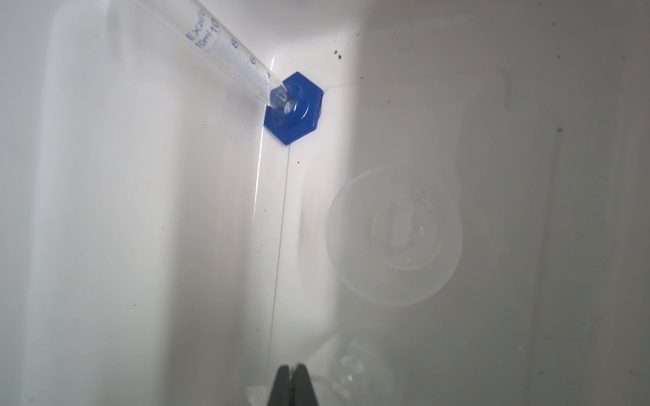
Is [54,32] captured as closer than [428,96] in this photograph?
Yes

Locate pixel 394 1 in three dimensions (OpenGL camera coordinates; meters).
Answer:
(0.034, 0.097, -0.159)

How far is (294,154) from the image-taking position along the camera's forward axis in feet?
0.630

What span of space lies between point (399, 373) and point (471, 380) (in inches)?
1.32

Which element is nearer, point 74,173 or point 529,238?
point 74,173

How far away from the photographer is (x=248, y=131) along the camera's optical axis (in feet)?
0.636

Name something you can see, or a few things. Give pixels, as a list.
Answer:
- round clear flask (396, 235)

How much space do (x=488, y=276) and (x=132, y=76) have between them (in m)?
0.187

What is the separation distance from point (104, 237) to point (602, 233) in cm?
21.3

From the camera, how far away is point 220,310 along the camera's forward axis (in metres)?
0.181

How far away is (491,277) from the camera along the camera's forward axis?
0.483 ft

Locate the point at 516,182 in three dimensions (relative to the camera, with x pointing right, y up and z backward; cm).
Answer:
(8.7, 0.8, -14.7)

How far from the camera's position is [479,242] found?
0.150m

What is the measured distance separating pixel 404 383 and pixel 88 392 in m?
0.154

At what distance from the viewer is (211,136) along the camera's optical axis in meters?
0.165

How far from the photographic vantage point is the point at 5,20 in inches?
3.41

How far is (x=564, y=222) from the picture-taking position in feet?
0.456

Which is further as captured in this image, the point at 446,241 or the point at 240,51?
the point at 446,241
